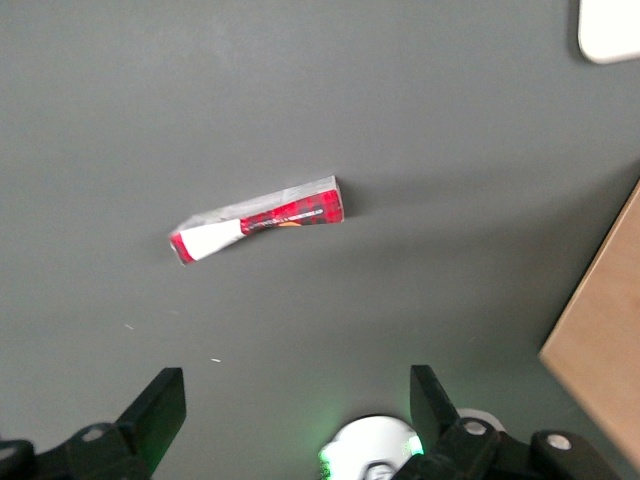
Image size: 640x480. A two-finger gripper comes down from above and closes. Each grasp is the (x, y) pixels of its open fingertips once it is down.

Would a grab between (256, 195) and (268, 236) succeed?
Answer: Yes

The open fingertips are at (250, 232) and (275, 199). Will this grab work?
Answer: No

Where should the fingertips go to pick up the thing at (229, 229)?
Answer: [[248, 203], [260, 234]]

